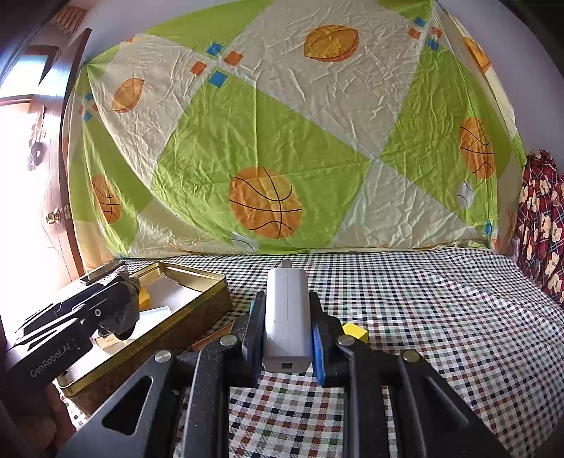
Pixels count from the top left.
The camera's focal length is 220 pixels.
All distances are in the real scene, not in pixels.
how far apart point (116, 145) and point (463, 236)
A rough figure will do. about 100 centimeters
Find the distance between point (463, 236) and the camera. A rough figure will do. about 41 centimeters
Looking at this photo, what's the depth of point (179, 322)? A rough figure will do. about 22 centimeters
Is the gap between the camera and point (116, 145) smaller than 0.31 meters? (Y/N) N
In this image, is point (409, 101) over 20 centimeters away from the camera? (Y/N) Y
